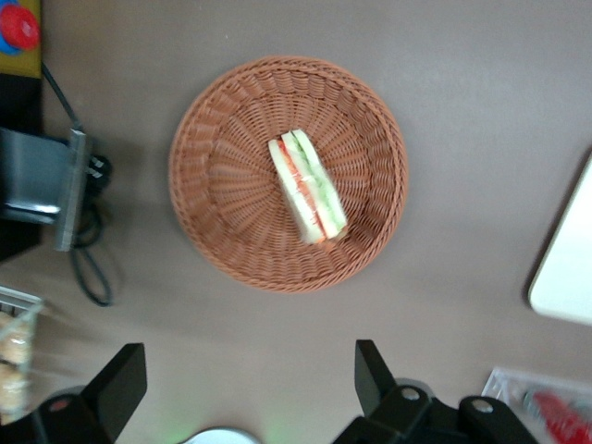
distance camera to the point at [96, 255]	535 mm.
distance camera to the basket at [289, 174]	419 mm.
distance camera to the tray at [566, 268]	526 mm.
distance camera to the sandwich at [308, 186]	403 mm.
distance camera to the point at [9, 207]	448 mm.
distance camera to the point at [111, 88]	463 mm.
